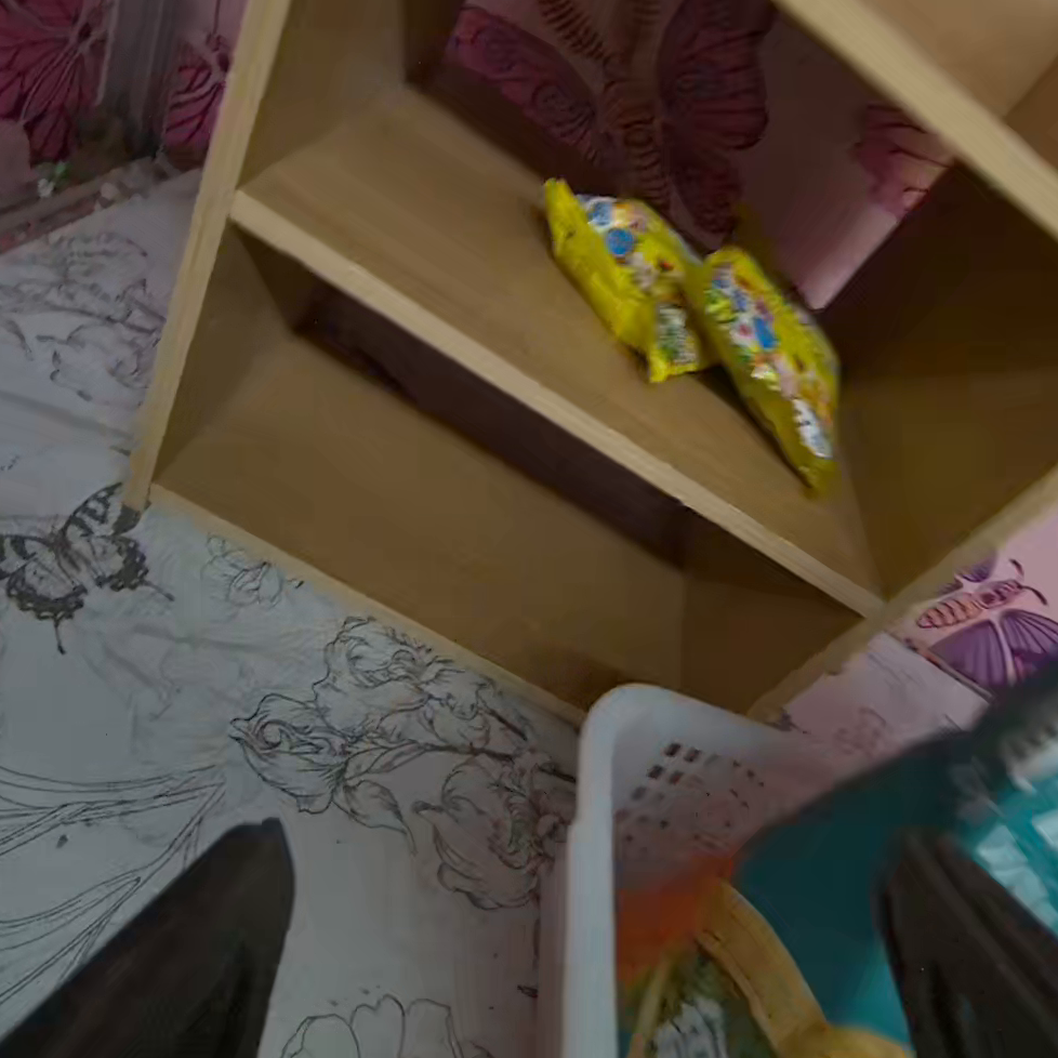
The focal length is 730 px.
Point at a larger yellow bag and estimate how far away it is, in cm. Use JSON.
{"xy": [621, 251], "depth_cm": 33.1}
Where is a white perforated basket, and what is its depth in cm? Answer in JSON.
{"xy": [686, 775], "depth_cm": 32.2}
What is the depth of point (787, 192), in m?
0.507
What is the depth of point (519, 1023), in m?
0.297
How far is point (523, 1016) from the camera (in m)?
0.300
